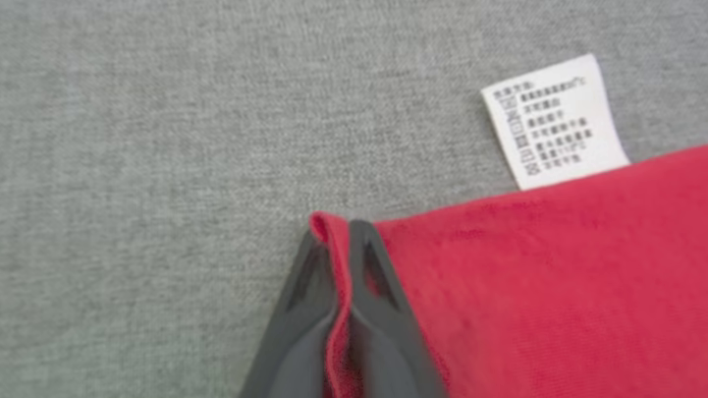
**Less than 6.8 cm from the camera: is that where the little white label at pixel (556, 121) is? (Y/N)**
N.

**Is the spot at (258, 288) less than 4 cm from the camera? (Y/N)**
N.

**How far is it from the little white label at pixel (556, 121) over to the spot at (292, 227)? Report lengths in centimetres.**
6.5 cm.

